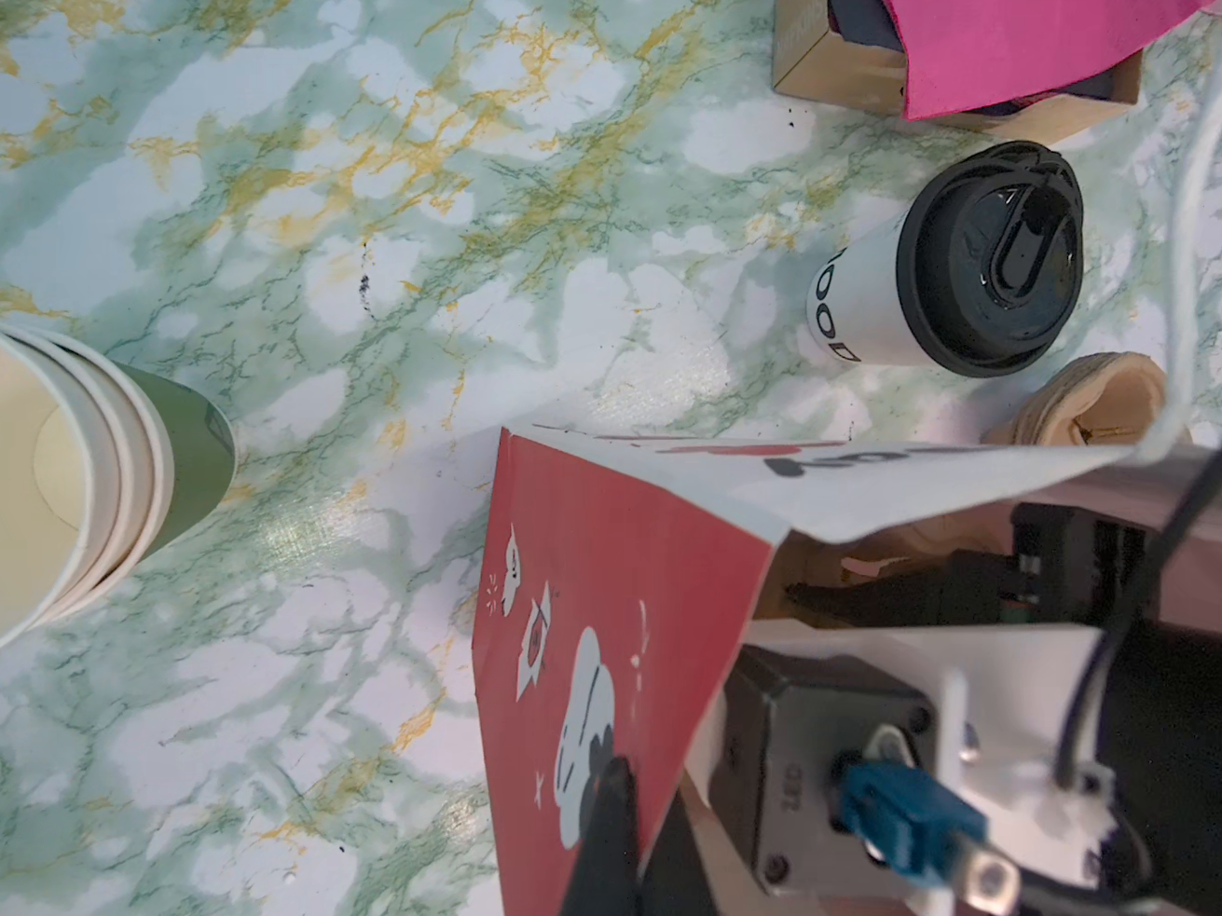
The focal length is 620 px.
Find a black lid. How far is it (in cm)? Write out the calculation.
Location: (995, 224)
Edges: (898, 259), (1081, 259)
Apparent span = 1081 - 898 = 183 px
Physical span ≈ 8.3 cm
Depth = focal length * physical span / apparent span = 620 * 8.3 / 183 = 28.1 cm
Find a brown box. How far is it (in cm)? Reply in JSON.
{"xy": [839, 72], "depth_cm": 34.1}
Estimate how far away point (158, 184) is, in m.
0.292
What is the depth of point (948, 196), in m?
0.268
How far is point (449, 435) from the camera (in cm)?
32.7
